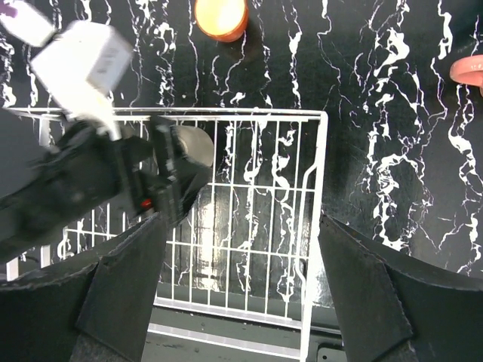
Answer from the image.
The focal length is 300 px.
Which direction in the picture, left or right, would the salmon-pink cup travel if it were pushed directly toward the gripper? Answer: left
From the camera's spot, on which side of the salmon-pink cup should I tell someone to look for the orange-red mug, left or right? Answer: left
